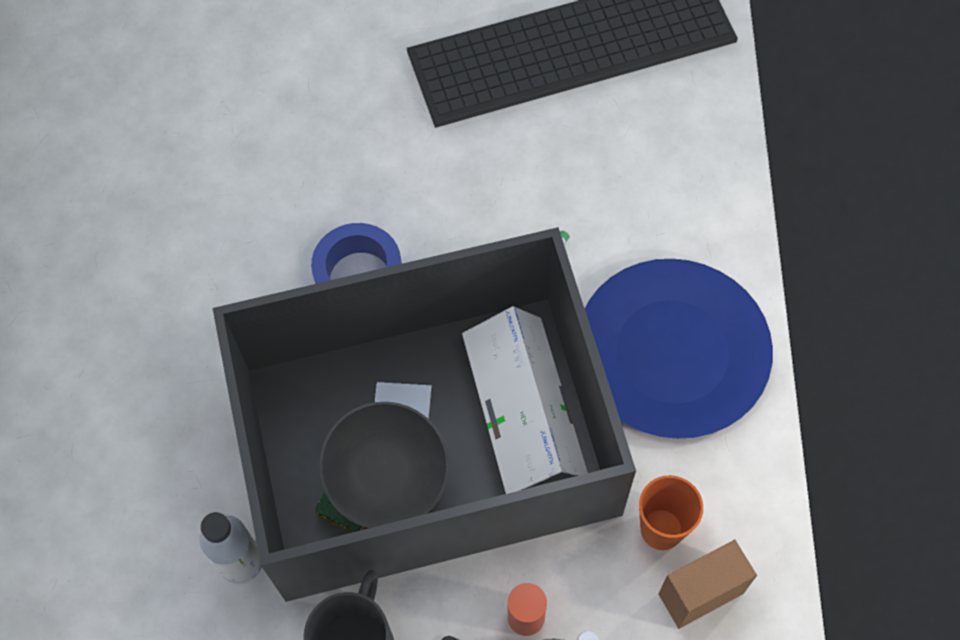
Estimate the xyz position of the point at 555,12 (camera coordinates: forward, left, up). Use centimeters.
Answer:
(181.2, -10.4, 42.3)

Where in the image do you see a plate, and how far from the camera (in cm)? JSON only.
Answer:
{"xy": [680, 347], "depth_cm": 161.6}

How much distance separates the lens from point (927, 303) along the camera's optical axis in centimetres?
230.9

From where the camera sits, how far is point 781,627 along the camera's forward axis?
1477 millimetres

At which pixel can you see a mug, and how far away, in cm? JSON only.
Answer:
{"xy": [349, 615], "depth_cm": 148.6}

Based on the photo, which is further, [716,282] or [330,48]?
[330,48]

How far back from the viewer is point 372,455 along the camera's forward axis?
1524 millimetres

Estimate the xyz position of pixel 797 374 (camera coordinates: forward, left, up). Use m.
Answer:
(2.257, -0.545, -0.094)

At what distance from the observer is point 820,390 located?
2244mm

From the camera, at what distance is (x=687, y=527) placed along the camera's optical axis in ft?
4.874

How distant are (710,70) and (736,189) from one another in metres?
0.187

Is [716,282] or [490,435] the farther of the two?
[716,282]

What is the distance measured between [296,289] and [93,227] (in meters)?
0.384

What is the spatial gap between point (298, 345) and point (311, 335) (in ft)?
0.087

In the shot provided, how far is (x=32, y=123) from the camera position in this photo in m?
1.770

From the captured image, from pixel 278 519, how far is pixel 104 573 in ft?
0.678

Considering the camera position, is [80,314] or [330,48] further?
[330,48]

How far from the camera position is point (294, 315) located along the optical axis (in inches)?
59.40

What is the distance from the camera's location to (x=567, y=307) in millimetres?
1507
